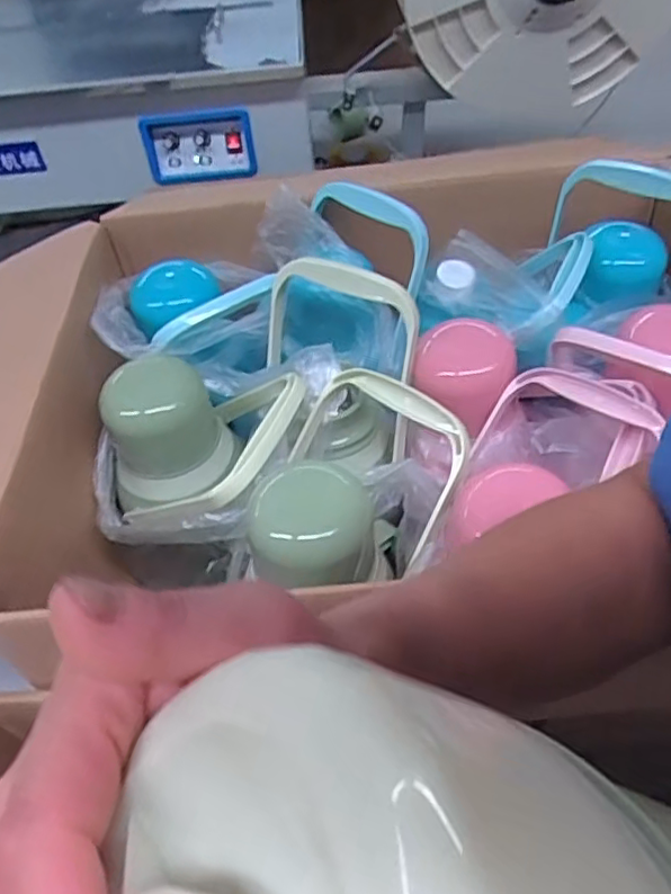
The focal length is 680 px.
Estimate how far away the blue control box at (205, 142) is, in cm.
110.7
